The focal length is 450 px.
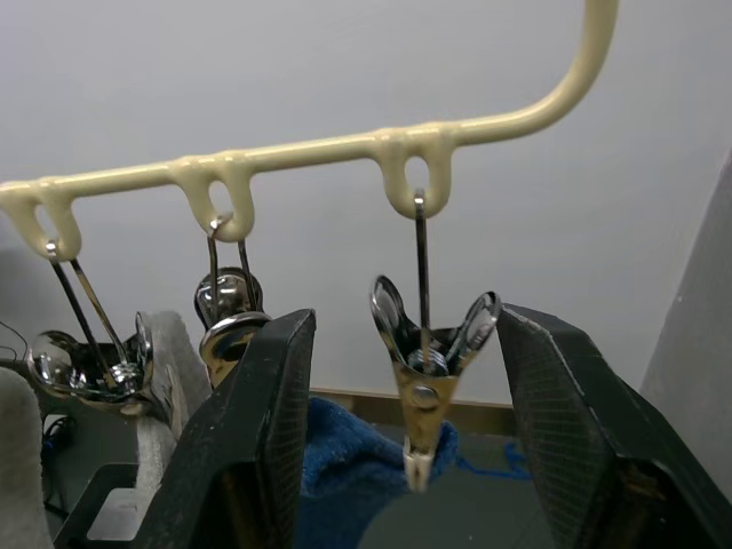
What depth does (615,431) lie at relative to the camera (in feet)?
0.20

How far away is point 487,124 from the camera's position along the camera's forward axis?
0.391 ft

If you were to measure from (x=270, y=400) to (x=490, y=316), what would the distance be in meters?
0.06

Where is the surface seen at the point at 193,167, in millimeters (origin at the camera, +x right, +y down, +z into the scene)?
(-49, -30, 127)

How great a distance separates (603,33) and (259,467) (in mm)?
111

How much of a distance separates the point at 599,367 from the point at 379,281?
0.06 meters

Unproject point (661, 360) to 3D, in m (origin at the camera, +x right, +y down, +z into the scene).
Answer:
(0.516, 0.155, 0.759)

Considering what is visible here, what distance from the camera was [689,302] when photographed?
0.68 m

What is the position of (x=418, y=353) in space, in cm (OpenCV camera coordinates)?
(1.3, 2.0, 11.0)

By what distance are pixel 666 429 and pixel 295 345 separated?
0.198 ft

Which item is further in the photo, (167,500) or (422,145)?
(422,145)

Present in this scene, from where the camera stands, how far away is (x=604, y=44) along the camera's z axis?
9.5cm

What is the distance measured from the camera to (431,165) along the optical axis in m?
0.12

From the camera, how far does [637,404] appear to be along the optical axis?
6.7 centimetres

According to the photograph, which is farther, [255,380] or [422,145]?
[422,145]

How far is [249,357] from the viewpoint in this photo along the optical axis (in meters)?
0.08

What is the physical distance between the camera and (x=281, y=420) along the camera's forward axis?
2.71 inches

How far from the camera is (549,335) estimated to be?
0.08 metres

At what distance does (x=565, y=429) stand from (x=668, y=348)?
2.717ft

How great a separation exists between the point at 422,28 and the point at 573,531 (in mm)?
628
